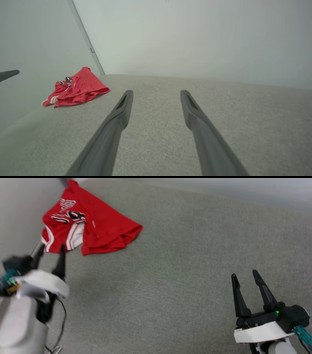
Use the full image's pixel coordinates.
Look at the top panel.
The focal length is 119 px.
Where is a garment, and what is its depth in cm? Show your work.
Location: (80, 89)
Edges: (41, 104), (98, 78)
Span in the image = sqrt((98 - 41)^2 + (104 - 78)^2) = 63 px
Physical span ≈ 23.0 cm
Distance = focal length * physical span / span in the image = 119 * 23.0 / 63 = 43.4 cm
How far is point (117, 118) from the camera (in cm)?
7.7
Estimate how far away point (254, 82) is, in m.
0.429
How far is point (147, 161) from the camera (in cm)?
16.6
